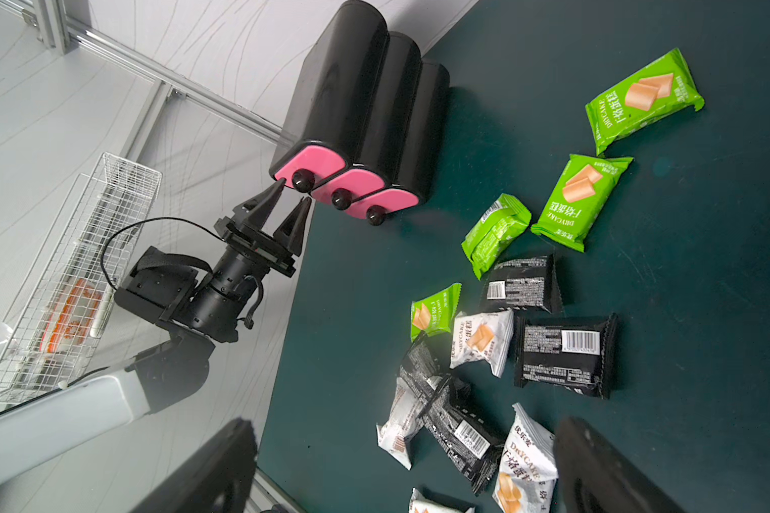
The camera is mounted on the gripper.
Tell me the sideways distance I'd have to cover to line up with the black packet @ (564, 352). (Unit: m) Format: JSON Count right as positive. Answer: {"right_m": 0.125}
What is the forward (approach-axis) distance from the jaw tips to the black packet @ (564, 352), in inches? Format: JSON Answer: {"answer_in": 5.4}
